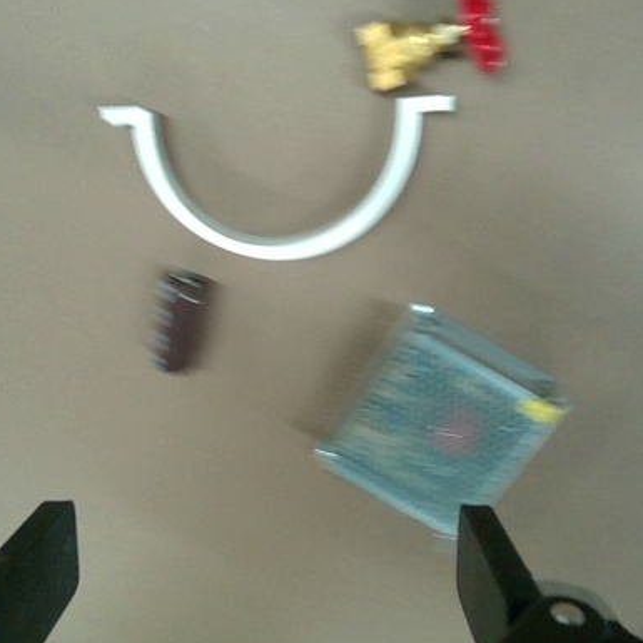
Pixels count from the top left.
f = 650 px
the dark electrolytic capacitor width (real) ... 1.2 inches
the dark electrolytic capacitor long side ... 2.6 inches
